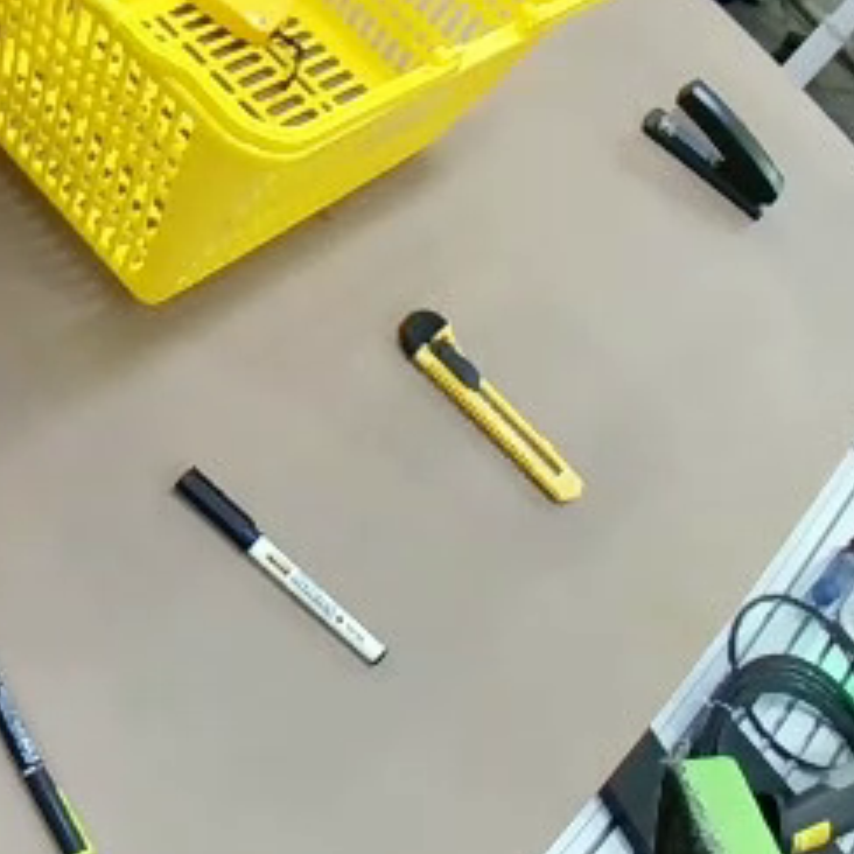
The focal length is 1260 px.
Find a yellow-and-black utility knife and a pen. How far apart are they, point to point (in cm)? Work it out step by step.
Yellow-and-black utility knife: at (428, 341), depth ≈ 73.8 cm
Pen: at (197, 488), depth ≈ 63.7 cm
Difference in the image plane ≈ 15.7 cm
Depth difference = 73.8 - 63.7 = 10.1 cm
Total distance = sqrt(difference in the image plane^2 + depth difference^2) = sqrt(15.7^2 + 10.1^2) = 18.7 cm
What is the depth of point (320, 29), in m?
0.836
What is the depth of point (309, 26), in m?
0.835
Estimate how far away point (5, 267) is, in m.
0.661
